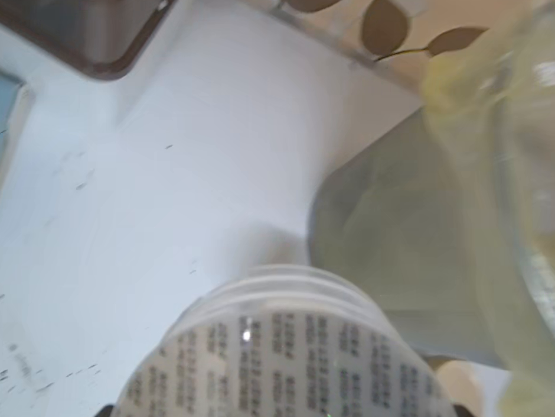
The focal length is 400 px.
closest to cam between point (388, 401) and point (290, 86)?
A: point (388, 401)
B: point (290, 86)

A

How much farther into the scene does point (17, 316) lie than point (410, 405)?
A: 7.2 inches
B: 10.8 inches

B

What's the range from the camera to point (369, 93)?
A: 13.5 inches
B: 35.0 inches
C: 21.8 inches

C

What distance is point (238, 182) from the camera at?
A: 12.2 inches
B: 17.7 inches

B

Camera-to-point (130, 253) range?
A: 7.1 inches
B: 15.4 inches

B

